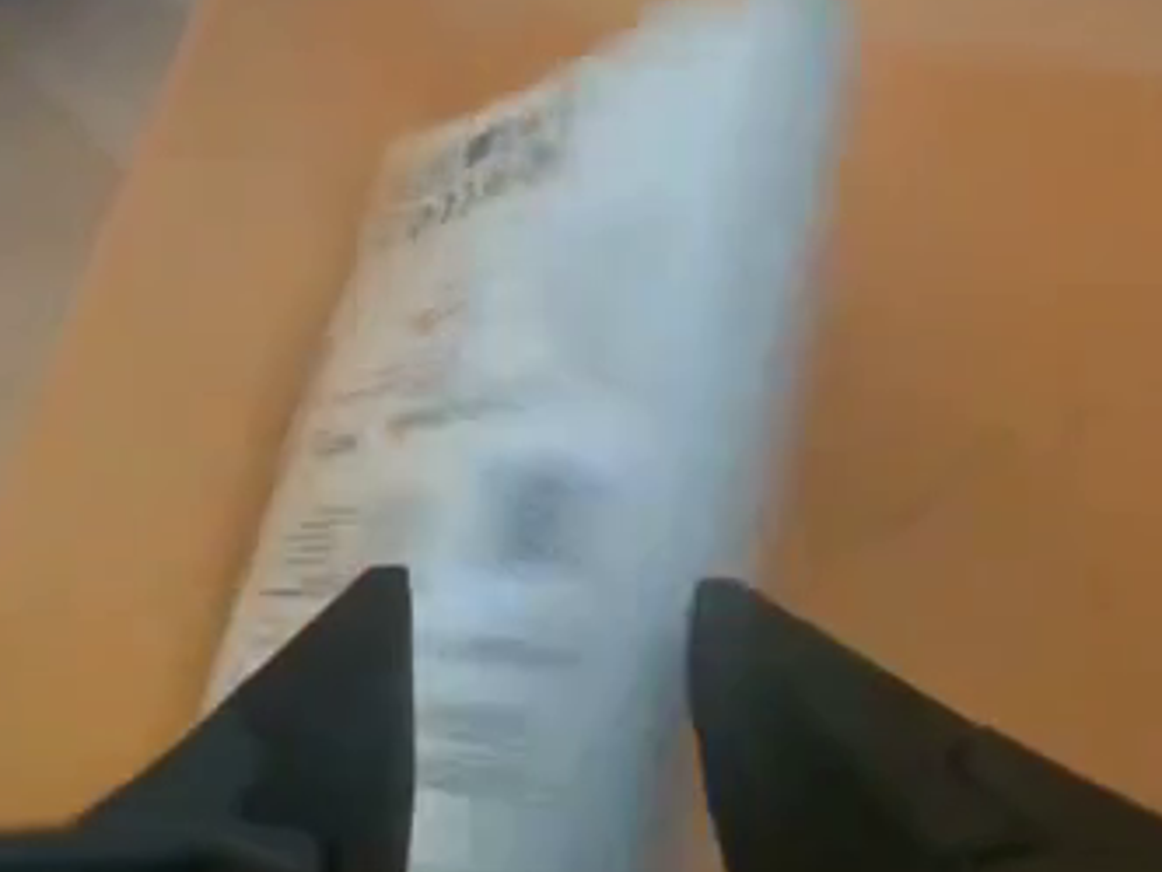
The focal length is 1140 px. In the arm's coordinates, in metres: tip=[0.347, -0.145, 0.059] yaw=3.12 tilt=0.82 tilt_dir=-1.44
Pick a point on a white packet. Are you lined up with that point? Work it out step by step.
White packet: at (554, 432)
Spot straight below the gripper: (576, 661)
Gap right in the image ≈ -0.002 m
Gap up in the image ≈ 0.025 m
Image right, in the arm's axes = (cos(yaw), sin(yaw)) = (cos(3.12), sin(3.12)) = (-1.000, 0.022)
Image up, in the arm's axes = (-sin(yaw), cos(yaw)) = (-0.022, -1.000)
Move = gap right · image right + gap up · image up = -0.002 · (-1.000, 0.022) + 0.025 · (-0.022, -1.000) = (0.001, -0.025) m
Target = tip + move = (0.347, -0.145) + (0.001, -0.025) = (0.348, -0.170) m
Distance to move = √(0.001² + (-0.025)²) = 0.025 m
Lined up (within 0.02 m)? 0.025 ≥ 0.02, so no
